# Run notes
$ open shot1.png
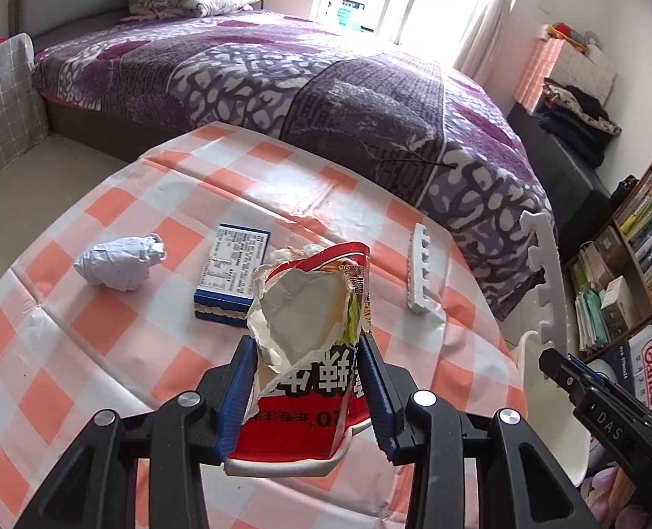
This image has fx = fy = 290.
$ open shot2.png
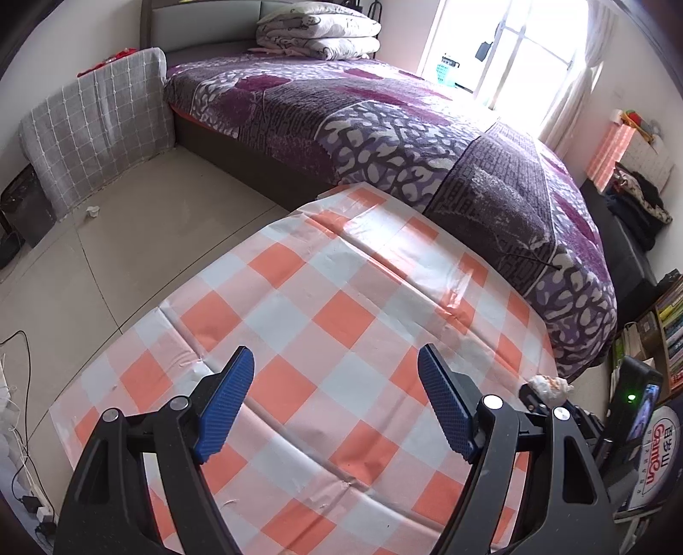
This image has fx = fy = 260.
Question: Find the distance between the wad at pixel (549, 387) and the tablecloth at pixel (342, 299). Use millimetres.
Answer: 262 mm

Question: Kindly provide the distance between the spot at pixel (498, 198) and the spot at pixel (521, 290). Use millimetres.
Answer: 181 mm

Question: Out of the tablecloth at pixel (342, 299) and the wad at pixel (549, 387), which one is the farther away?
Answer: The tablecloth

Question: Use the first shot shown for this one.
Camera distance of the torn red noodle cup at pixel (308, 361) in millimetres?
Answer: 100 mm

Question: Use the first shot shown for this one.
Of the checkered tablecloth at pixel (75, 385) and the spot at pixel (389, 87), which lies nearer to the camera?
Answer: The checkered tablecloth at pixel (75, 385)

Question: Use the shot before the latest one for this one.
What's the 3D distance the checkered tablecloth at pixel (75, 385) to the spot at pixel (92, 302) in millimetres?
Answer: 86 mm

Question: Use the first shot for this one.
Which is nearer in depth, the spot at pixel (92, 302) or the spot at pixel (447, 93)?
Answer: The spot at pixel (92, 302)

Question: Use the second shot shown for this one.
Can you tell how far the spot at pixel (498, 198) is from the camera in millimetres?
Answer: 407 mm

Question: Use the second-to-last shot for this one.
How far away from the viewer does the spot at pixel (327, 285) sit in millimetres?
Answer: 117 mm

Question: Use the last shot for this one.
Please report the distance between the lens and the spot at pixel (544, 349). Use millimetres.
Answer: 345 mm

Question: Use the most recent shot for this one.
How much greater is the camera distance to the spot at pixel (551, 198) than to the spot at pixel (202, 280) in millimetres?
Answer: 205 mm

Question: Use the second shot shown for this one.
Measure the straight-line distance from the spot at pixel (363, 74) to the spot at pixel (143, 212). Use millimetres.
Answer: 1067 mm

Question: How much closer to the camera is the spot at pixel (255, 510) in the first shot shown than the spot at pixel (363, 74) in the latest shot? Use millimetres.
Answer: 749 mm

